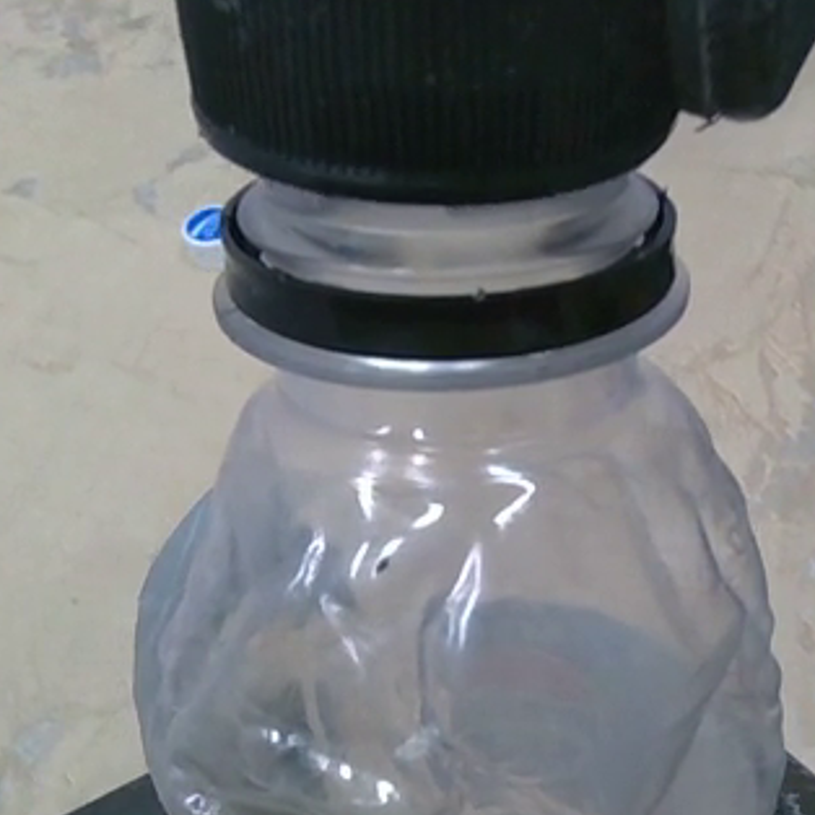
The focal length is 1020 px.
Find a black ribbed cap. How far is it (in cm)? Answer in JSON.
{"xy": [382, 60], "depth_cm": 5.1}
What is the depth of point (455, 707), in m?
0.067
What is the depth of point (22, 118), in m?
0.578
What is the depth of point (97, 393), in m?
0.470
